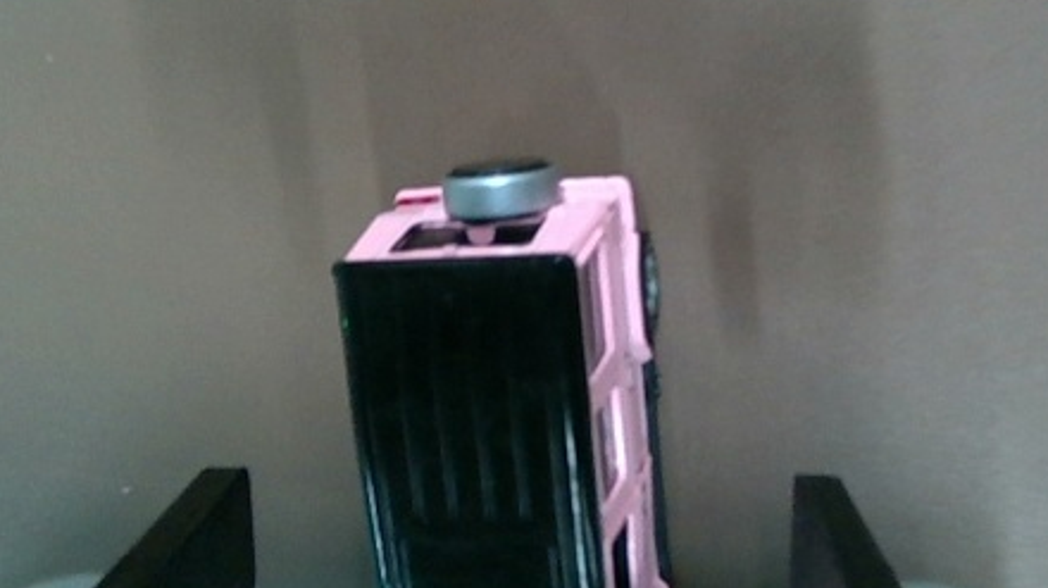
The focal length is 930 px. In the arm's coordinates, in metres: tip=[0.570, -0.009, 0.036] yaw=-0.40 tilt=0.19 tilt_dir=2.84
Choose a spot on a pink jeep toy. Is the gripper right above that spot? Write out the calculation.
Pink jeep toy: at (529, 417)
Spot straight below the gripper: (531, 493)
Gap right in the image ≈ 0.004 m
Gap up in the image ≈ 0.020 m
Image right, in the arm's axes = (cos(yaw), sin(yaw)) = (cos(-0.40), sin(-0.40)) = (0.921, -0.389)
Image up, in the arm's axes = (-sin(yaw), cos(yaw)) = (0.389, 0.921)
Move = gap right * image right + gap up * image up = 0.004 * (0.921, -0.389) + 0.020 * (0.389, 0.921) = (0.011, 0.017) m
New position = tip + move = (0.570, -0.009) + (0.011, 0.017) = (0.581, 0.008) m
Distance to move = sqrt(0.011^2 + 0.017^2) = 0.02025 m
Lined up (within 0.02 m)? 0.02025 >= 0.02, so no
